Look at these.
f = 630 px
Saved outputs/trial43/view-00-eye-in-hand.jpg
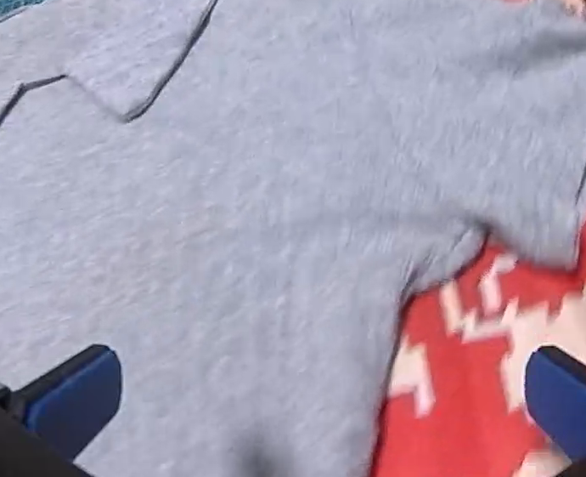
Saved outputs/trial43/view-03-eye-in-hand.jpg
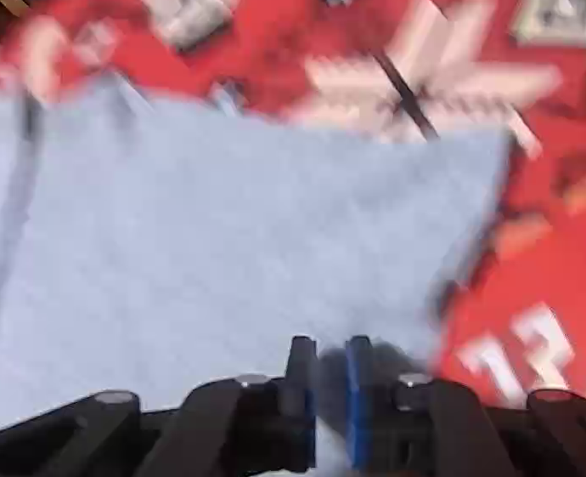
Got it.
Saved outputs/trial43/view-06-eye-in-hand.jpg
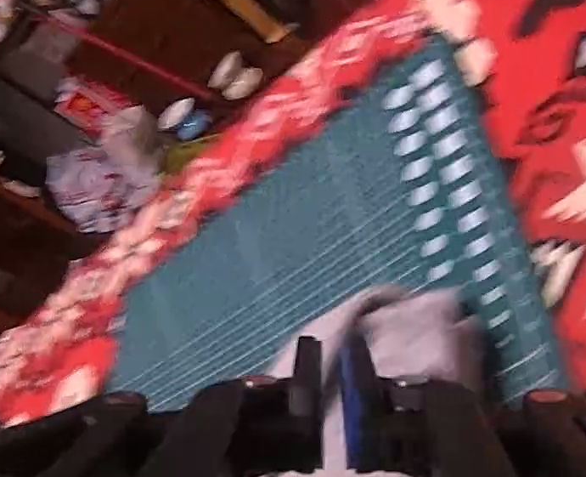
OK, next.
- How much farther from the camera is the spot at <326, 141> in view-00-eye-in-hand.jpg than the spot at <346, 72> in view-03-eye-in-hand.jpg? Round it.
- 2 in
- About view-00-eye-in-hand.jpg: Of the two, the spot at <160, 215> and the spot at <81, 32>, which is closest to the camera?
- the spot at <160, 215>
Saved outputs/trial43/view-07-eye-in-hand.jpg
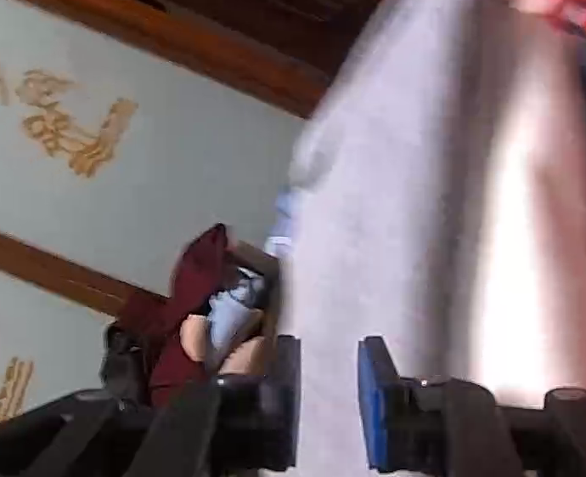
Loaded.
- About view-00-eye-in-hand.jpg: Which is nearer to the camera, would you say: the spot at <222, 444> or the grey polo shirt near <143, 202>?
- the spot at <222, 444>
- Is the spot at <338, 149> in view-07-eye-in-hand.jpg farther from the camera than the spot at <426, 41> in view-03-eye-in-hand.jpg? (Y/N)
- Y
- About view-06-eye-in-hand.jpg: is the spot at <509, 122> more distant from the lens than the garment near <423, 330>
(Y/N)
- Y
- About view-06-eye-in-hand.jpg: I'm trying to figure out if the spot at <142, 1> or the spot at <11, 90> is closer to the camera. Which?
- the spot at <142, 1>
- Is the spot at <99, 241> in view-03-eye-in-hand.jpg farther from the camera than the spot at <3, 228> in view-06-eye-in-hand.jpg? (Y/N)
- N
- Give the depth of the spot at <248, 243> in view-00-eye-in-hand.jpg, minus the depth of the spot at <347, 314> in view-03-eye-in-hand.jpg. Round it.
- 3 in
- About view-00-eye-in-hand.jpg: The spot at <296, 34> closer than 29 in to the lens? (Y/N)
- Y
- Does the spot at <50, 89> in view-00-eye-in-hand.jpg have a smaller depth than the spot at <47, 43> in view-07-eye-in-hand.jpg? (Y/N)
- Y
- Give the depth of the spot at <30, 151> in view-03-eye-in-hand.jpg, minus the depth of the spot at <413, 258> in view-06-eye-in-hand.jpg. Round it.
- 2 in
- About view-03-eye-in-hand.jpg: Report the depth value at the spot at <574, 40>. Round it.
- 7 in
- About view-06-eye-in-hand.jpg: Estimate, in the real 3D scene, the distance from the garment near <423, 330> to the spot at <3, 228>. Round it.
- 115 in
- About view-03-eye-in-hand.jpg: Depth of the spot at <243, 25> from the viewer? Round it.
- 11 in
